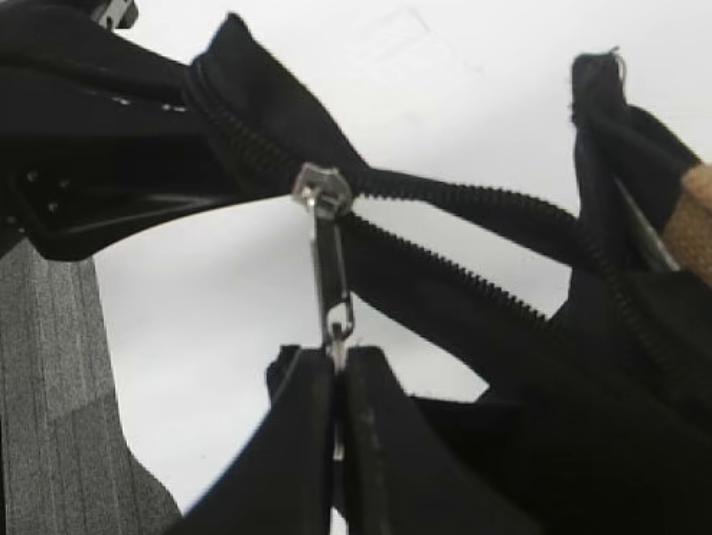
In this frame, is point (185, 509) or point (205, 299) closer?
point (185, 509)

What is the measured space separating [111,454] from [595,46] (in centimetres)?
112.3

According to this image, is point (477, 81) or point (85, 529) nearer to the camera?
point (477, 81)

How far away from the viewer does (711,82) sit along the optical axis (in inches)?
13.46

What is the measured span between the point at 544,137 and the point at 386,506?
1.034ft

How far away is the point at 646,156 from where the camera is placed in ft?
0.47

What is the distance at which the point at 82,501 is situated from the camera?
1.23m

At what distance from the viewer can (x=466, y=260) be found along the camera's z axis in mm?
348

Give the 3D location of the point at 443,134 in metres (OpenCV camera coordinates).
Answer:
(0.048, -0.072, 0.385)

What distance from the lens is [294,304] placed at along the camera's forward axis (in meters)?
0.37

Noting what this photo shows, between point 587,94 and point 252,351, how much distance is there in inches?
10.07

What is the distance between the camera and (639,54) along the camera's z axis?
1.188 feet

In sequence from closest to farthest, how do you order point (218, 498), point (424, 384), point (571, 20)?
1. point (218, 498)
2. point (424, 384)
3. point (571, 20)

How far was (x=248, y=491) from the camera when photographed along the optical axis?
78 millimetres

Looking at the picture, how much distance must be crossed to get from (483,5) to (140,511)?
1.04 m

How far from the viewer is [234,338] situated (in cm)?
37.8

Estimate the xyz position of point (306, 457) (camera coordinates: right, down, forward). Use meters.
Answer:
(-0.006, 0.023, 0.085)

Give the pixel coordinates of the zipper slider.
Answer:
[320, 189]
